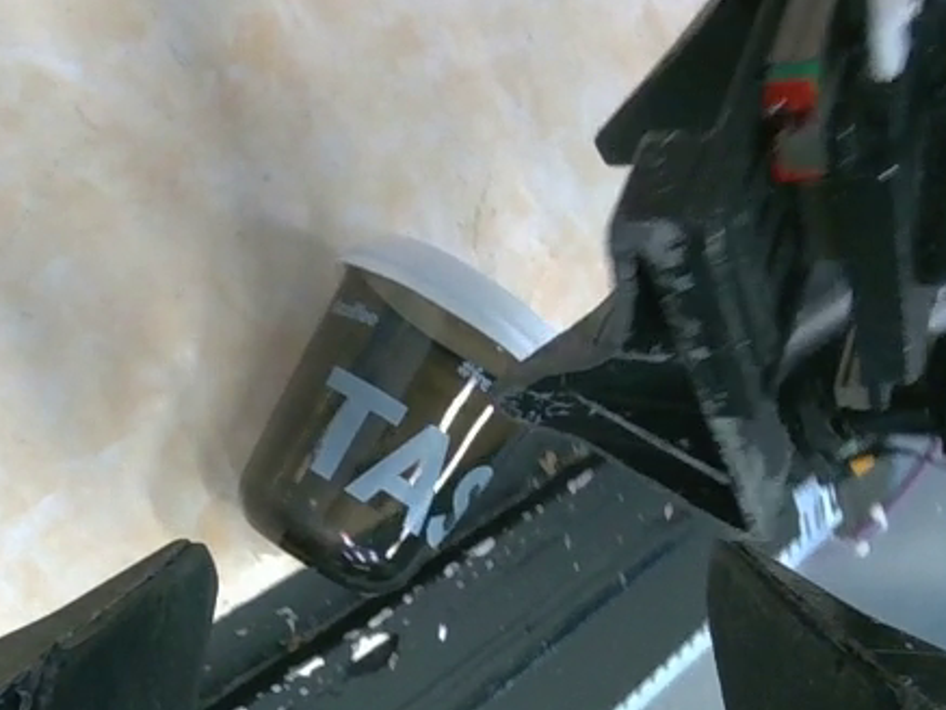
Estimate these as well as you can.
[request] Quick one: fingertip distance to the white lid near (418, 267)?
[reply] Roughly 149 millimetres
[request] Along the tool's pointing axis, how far past the tip is the cup near (386, 436)?
[reply] Roughly 99 millimetres
[request] The cup near (386, 436) sits on which side of the fingers, left or right?
[reply] Left
